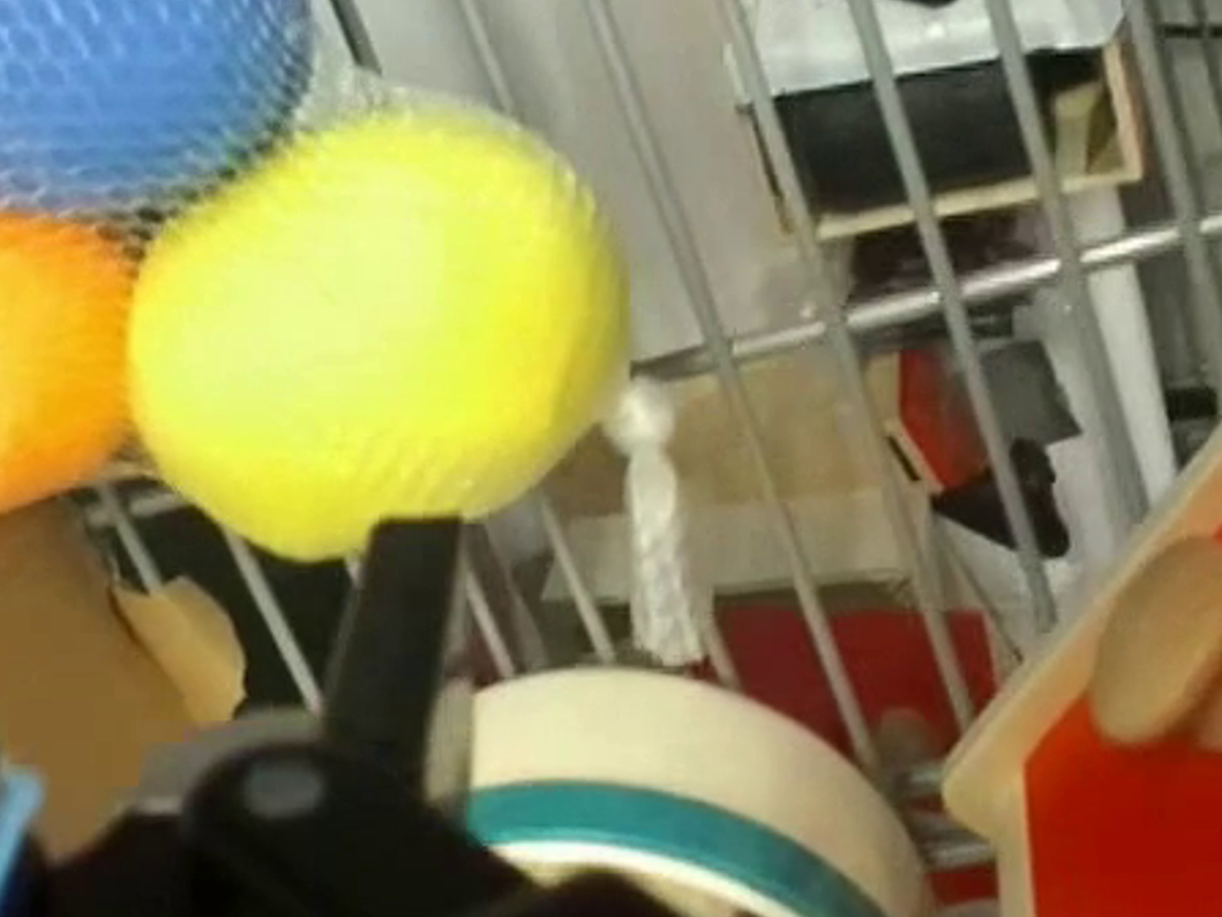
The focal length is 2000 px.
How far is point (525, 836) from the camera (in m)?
0.321
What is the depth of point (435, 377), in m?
0.291
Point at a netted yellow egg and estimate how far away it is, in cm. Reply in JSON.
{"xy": [377, 307], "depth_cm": 28.9}
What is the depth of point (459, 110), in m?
0.301
